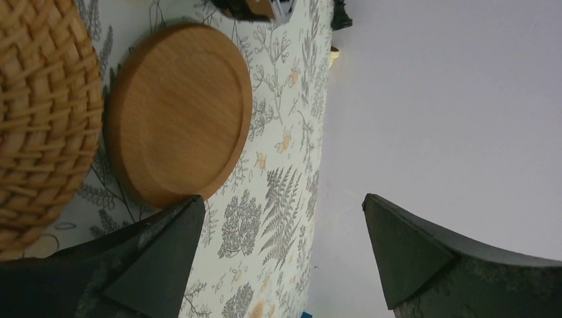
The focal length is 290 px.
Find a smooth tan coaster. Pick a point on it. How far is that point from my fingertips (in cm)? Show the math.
Where the fingertips would meet: pixel (282, 197), depth ≈ 14.9 cm
Smooth tan coaster: pixel (179, 112), depth ≈ 12.7 cm
Ahead = object depth - fingertip depth = 12.7 - 14.9 = -2.2 cm
Right of the fingertips ≈ -4.6 cm
Down from the fingertips ≈ -4.0 cm
Total distance = √(ahead² + right² + down²) = √((-2.2)² + (-4.6)² + (-4.0)²) = 6.5 cm
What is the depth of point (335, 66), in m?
0.34
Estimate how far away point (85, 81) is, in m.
0.09
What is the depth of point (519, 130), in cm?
28.1
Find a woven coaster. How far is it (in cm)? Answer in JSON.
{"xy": [40, 99], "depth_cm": 8.0}
